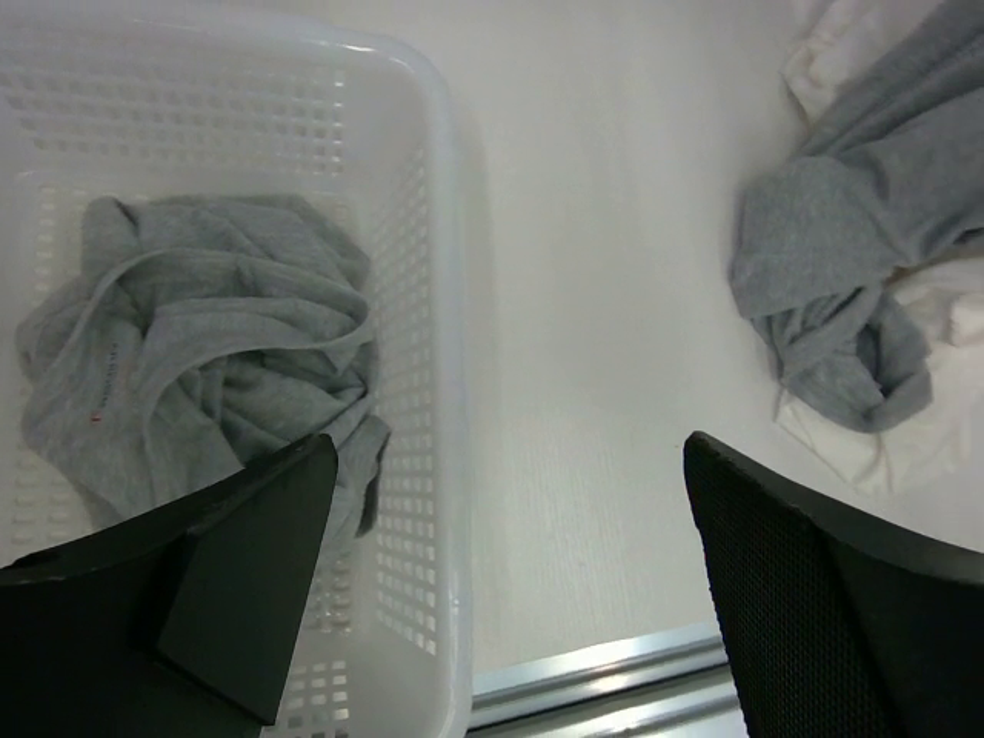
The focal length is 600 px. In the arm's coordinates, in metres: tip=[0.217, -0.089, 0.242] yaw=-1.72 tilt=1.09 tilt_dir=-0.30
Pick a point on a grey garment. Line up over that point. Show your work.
Grey garment: at (200, 339)
Where the gripper would land: (420, 468)
Offset right in the picture ~ -0.099 m
Offset up in the picture ~ 0.054 m
Picture right, in the arm's axes = (cos(yaw), sin(yaw)) = (cos(-1.72), sin(-1.72)) = (-0.149, -0.989)
Picture up, in the arm's axes = (-sin(yaw), cos(yaw)) = (0.989, -0.149)
Move = offset right * picture right + offset up * picture up = -0.099 * (-0.149, -0.989) + 0.054 * (0.989, -0.149) = (0.068, 0.090) m
Goal = tip + move = (0.217, -0.089) + (0.068, 0.090) = (0.285, 0.001) m
Length of the move = sqrt(0.068**2 + 0.090**2) = 0.113 m
Lined up before moving (within 0.02 m)? 0.113 >= 0.02, so no
